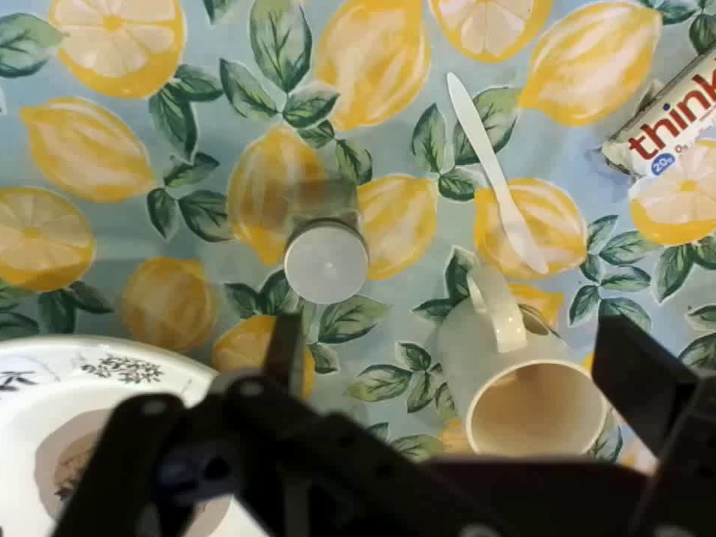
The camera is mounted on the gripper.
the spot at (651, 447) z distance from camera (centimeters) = 13.6
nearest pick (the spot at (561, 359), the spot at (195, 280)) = spot at (561, 359)
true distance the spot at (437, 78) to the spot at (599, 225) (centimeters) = 15.8
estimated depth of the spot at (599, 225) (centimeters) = 39.3
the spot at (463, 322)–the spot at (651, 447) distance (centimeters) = 25.4
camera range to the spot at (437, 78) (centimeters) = 35.0
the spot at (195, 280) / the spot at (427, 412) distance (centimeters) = 21.4
